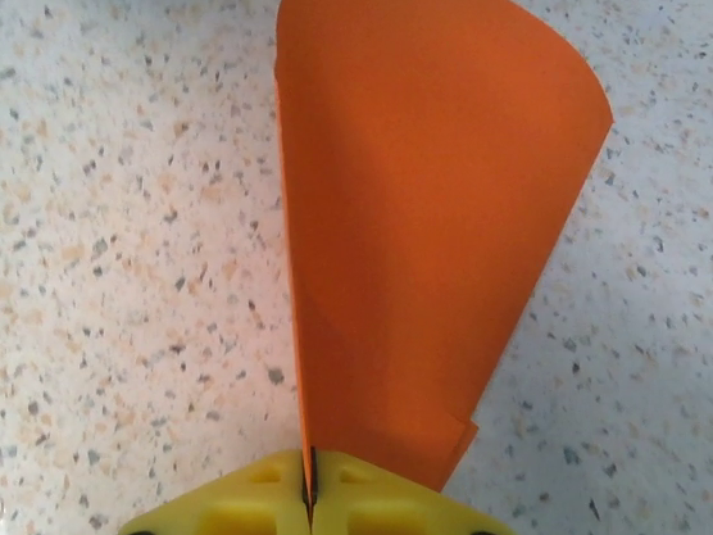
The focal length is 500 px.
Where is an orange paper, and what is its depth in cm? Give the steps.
Location: (446, 123)
Endpoints: (287, 234), (558, 234)
Apparent size = 558 - 287 = 271 px
Actual size: about 7.2 cm
Distance = focal length * actual size / apparent size = 500 * 7.2 / 271 = 13.3 cm
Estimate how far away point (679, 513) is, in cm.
11.5
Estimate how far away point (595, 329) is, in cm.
12.7
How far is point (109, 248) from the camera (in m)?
0.118
